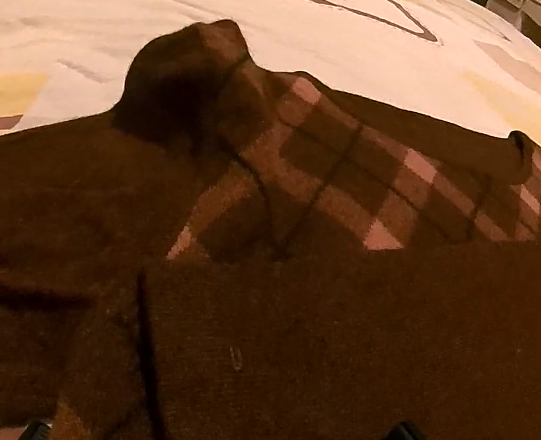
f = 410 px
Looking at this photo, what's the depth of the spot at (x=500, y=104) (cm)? 38 centimetres.
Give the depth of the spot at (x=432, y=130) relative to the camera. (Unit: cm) 25 centimetres.
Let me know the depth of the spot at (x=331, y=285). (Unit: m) 0.13 metres.
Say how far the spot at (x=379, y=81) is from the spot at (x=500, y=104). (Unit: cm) 18 centimetres.
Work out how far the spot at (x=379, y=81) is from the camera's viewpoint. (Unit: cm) 30 centimetres.
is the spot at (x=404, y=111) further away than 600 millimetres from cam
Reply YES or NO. NO.
